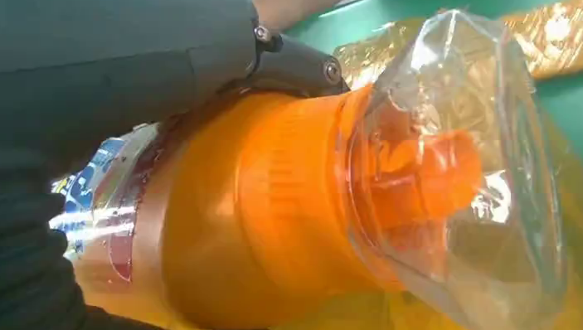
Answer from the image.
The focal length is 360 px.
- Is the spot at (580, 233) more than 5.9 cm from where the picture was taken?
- Yes.
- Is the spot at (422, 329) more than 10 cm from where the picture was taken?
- Yes.
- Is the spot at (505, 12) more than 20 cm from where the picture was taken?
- Yes.
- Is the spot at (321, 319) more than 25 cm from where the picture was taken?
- No.
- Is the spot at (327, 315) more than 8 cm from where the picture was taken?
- Yes.
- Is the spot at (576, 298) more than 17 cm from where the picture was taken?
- No.
